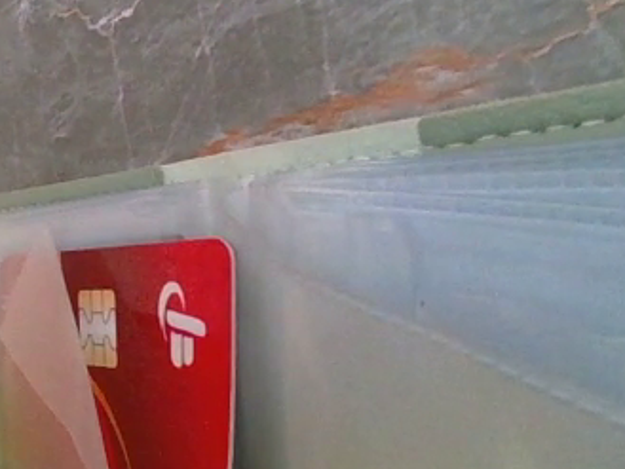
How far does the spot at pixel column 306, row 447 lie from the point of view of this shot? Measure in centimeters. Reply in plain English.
The estimated depth of the spot at pixel column 306, row 447 from the camera is 8.7cm.
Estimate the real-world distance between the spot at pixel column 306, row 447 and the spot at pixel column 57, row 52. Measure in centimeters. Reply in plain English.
The Euclidean distance from the spot at pixel column 306, row 447 to the spot at pixel column 57, row 52 measures 8.0cm.
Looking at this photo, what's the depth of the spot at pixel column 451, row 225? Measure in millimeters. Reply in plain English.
The spot at pixel column 451, row 225 is at a depth of 79mm.
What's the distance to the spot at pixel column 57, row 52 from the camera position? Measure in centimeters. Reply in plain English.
The range from the camera to the spot at pixel column 57, row 52 is 12.4cm.
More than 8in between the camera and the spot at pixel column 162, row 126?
Nope.
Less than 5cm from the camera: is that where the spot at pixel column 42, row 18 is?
Nope.
